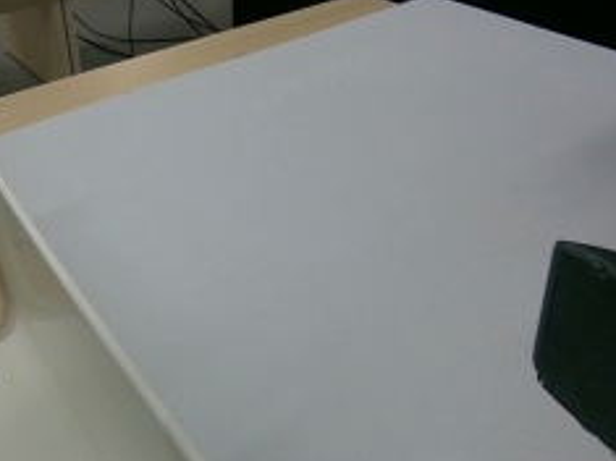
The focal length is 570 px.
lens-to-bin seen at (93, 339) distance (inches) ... 5.5
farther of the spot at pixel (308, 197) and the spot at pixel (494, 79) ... spot at pixel (494, 79)
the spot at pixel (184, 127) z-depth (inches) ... 16.0
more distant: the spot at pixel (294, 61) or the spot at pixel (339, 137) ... spot at pixel (294, 61)
